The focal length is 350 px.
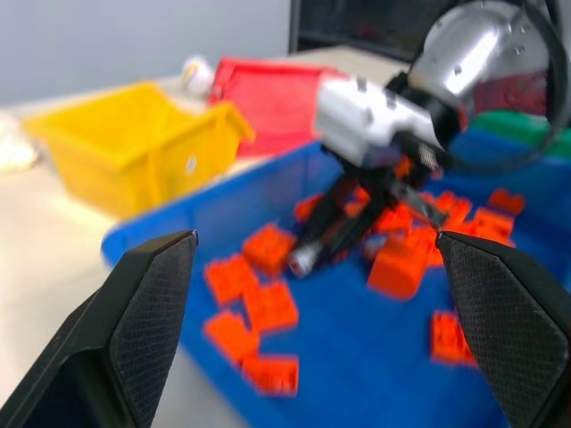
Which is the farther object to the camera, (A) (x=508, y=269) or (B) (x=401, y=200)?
(B) (x=401, y=200)

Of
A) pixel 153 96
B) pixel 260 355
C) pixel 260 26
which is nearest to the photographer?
pixel 260 355

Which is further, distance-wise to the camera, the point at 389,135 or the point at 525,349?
the point at 389,135

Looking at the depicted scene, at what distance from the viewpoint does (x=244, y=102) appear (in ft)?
1.624

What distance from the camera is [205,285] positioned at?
24.9 centimetres

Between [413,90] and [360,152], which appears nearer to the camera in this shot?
[360,152]

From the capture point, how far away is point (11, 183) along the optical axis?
1.148 feet

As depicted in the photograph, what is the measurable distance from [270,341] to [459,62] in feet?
0.668

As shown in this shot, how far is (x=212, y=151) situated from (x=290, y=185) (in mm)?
99

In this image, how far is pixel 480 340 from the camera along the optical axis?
0.265ft

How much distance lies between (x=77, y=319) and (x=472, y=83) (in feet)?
0.751

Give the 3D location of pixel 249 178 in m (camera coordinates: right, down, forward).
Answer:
(-0.026, -0.028, 0.262)

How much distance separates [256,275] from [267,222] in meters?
0.058

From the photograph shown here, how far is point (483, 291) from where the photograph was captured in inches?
3.11

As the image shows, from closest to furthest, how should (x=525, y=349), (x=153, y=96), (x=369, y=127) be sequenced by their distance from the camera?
(x=525, y=349) < (x=369, y=127) < (x=153, y=96)

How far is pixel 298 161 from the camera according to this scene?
29.6cm

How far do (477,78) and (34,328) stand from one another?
317 mm

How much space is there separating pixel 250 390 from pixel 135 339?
91 mm

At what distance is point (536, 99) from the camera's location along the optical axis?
0.209 meters

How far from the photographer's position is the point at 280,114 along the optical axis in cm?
48.1

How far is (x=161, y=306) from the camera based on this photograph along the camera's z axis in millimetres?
74

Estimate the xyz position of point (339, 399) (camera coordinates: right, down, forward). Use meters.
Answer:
(0.030, 0.101, 0.192)

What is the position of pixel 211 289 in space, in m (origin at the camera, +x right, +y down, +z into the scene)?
(-0.050, 0.050, 0.240)
